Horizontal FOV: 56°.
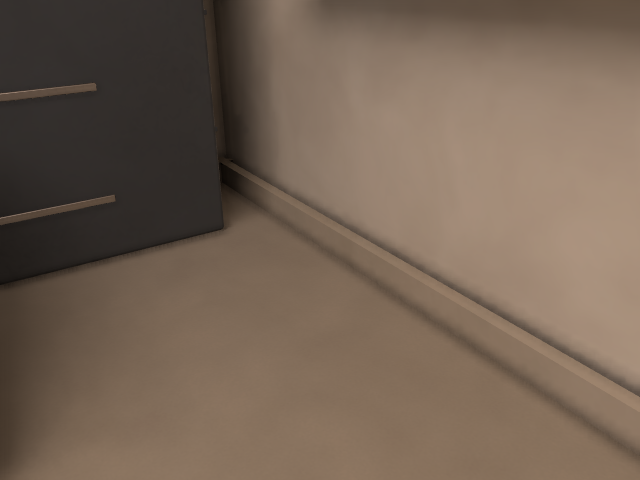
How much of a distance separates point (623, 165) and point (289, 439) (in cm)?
80.8

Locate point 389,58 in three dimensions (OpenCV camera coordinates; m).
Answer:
(0.179, -0.468, 1.555)

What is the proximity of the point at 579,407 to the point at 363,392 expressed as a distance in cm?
44.1

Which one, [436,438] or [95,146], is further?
[95,146]

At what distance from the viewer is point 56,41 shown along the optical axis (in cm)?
163.3

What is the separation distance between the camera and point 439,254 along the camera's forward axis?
1.57 m

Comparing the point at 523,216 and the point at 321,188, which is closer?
the point at 523,216

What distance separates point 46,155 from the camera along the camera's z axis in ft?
5.64

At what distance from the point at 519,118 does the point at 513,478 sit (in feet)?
2.31

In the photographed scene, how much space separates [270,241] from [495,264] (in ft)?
2.79

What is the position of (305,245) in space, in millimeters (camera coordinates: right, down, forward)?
(-48, 18, 1997)

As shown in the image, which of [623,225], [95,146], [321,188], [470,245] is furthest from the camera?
[321,188]

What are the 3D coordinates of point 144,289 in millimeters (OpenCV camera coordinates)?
(-508, 143, 1746)

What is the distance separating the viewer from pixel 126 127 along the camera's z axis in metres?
1.81

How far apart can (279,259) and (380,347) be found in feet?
1.83

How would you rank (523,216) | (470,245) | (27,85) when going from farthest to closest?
(27,85), (470,245), (523,216)

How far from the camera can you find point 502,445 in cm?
116.0

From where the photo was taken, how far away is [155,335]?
152.8cm

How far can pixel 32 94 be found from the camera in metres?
1.64

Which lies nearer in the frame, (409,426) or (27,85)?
(409,426)

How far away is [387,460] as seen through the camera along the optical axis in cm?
113.1

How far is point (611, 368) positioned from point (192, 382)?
0.88 m

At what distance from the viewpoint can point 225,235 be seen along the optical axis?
2.08 metres
